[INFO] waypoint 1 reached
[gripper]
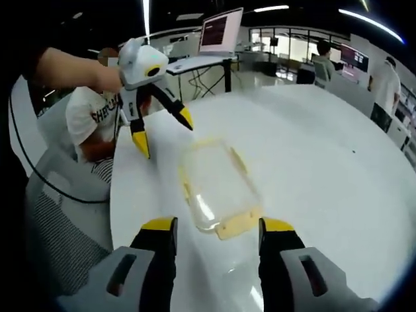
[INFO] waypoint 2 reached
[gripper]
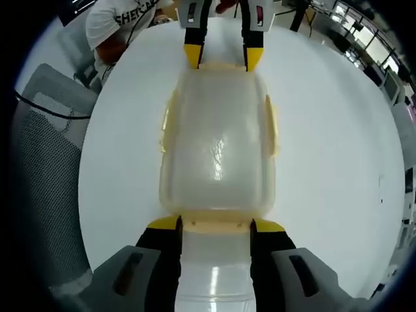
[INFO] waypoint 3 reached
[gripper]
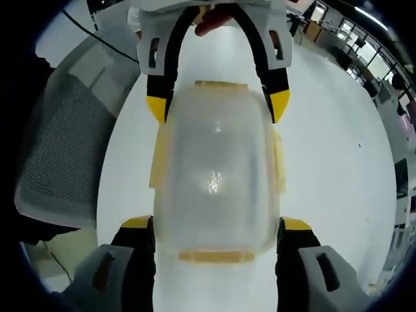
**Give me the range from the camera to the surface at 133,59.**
241 mm

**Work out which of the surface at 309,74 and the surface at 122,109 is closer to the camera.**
The surface at 122,109

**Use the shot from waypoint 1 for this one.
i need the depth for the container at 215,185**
230 mm

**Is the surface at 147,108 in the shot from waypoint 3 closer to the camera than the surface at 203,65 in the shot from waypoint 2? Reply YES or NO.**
NO

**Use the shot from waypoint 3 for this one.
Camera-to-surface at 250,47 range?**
295 mm

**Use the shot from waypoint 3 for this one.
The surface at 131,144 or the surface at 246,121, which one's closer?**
The surface at 246,121

